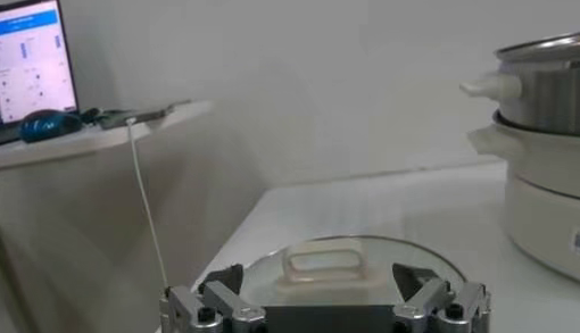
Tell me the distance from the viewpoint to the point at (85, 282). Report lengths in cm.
103.6
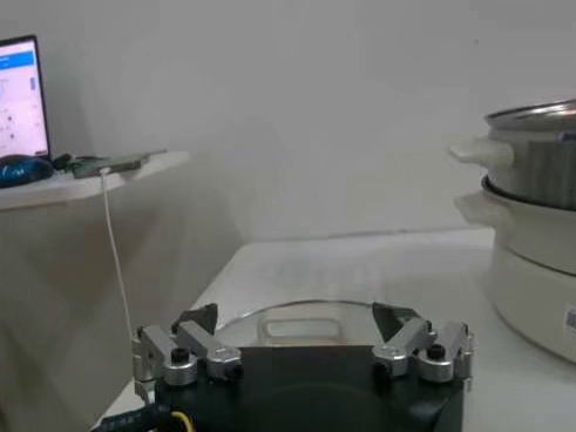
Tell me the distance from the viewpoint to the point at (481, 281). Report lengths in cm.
52.6
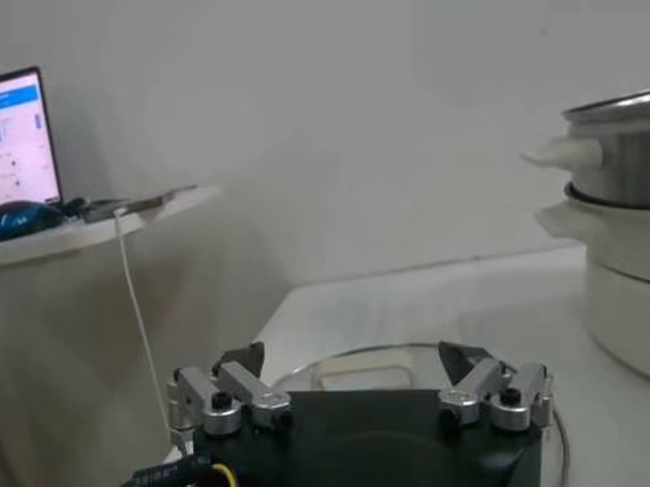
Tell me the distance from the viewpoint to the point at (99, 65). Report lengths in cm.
77.2
